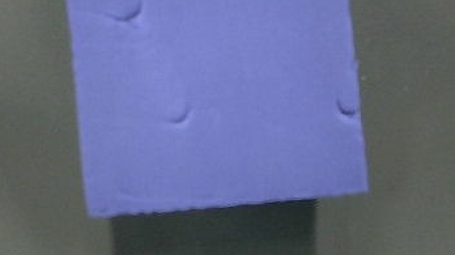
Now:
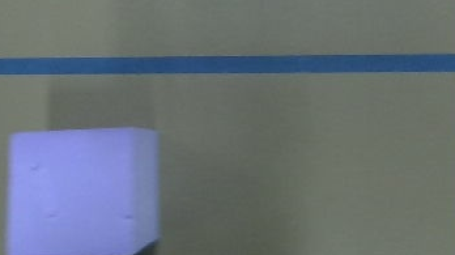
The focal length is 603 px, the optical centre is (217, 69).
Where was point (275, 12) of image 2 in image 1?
out of view
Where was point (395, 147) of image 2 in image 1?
out of view
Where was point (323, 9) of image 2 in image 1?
out of view
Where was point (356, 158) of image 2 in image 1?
out of view
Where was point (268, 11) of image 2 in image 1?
out of view
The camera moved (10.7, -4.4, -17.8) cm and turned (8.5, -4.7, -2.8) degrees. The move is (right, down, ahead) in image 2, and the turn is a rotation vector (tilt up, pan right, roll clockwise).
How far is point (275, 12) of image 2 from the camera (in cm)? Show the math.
Match in image 1: out of view, so can't triangulate
Depth ≈ 37.0 cm
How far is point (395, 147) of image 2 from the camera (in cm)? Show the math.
Match in image 1: out of view, so can't triangulate
Depth ≈ 35.6 cm
